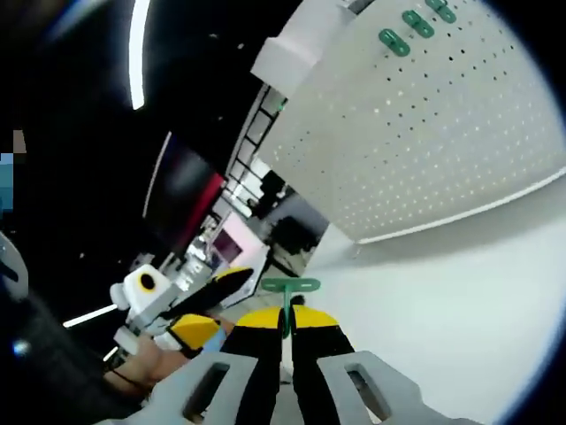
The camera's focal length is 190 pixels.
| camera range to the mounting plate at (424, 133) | 7.8 in |
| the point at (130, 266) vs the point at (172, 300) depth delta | 138.3 in |
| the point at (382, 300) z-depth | 11.9 in |
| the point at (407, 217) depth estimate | 13.3 in |
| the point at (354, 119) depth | 10.0 in |
